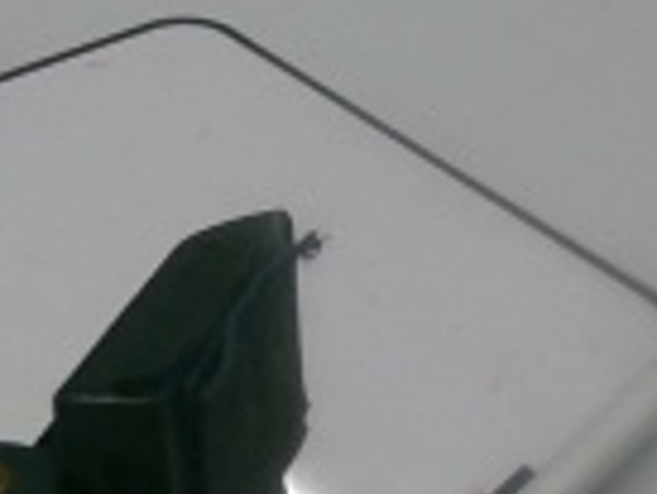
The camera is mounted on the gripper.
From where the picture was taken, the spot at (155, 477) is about 7.3cm away.
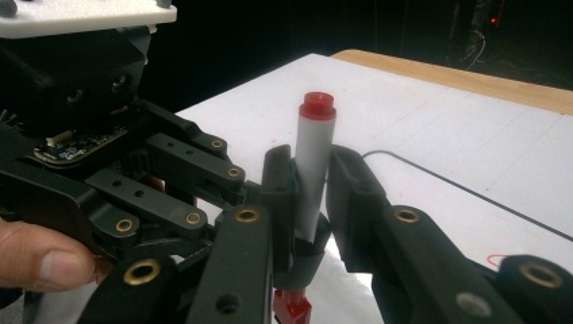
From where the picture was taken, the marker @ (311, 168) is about 8.8cm away.
